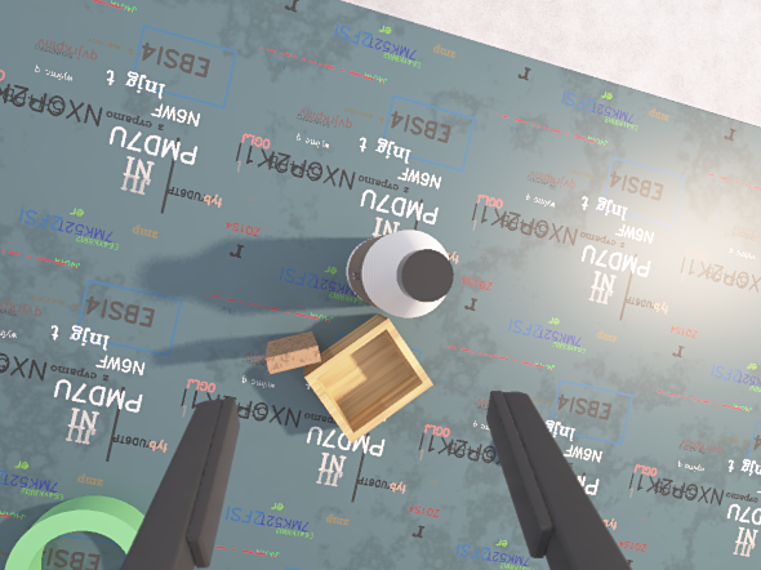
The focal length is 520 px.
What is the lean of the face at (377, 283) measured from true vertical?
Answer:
28°
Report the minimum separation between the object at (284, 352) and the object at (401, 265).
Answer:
2 in
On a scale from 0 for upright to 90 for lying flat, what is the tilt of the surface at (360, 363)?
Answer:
90°
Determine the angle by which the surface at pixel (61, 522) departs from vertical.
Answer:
90°
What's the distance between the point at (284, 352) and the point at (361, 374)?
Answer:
4 in
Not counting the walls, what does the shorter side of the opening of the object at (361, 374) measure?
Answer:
2 in
